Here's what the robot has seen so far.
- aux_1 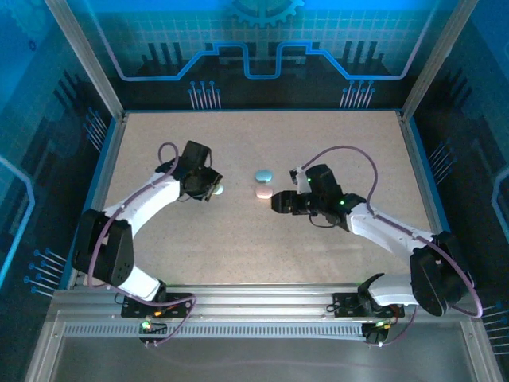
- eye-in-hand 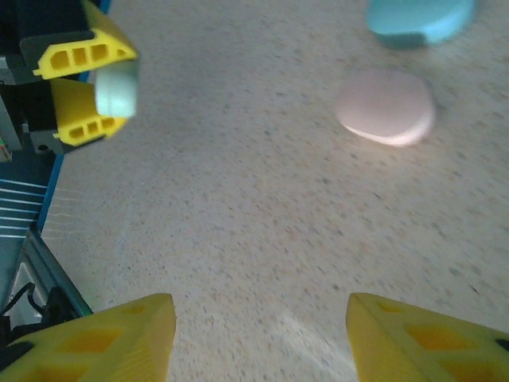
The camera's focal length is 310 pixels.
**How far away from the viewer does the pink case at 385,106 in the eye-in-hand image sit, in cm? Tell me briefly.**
18.1 centimetres.

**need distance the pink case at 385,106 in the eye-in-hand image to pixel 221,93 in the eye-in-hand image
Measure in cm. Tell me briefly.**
Around 18.3 centimetres.

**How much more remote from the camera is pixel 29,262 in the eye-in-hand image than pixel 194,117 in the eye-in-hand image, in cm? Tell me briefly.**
My estimate is 25.2 centimetres.

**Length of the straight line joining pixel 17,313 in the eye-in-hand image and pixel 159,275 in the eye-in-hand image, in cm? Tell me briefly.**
I get 46.0 centimetres.

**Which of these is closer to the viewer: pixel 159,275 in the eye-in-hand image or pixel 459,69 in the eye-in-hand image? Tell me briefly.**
Closer: pixel 459,69 in the eye-in-hand image

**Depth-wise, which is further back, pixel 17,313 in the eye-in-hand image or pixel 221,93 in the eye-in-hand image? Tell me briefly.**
Pixel 17,313 in the eye-in-hand image, by depth.

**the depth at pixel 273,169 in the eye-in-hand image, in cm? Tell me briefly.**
Maybe 25.8 centimetres.

